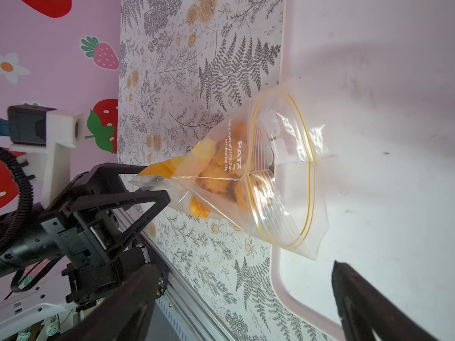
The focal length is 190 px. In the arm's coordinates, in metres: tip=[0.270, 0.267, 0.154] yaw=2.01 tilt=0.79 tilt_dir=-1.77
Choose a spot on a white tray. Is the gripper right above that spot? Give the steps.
White tray: pixel (423, 189)
Where the gripper would land: (328, 216)
Error right in the picture ≈ 0.073 m
Error up in the picture ≈ 0.033 m
Picture right, in the arm's axes = (cos(yaw), sin(yaw)) = (cos(2.01), sin(2.01)) = (-0.425, 0.905)
Picture up, in the arm's axes = (-sin(yaw), cos(yaw)) = (-0.905, -0.425)
Move = error right × picture right + error up × picture up = 0.073 × (-0.425, 0.905) + 0.033 × (-0.905, -0.425) = (-0.061, 0.052) m
Goal = tip + move = (0.270, 0.267) + (-0.061, 0.052) = (0.209, 0.319) m
Length of the move = √((-0.061)² + 0.052²) = 0.080 m
Lined up (within 0.02 m)? 0.080 ≥ 0.02, so no
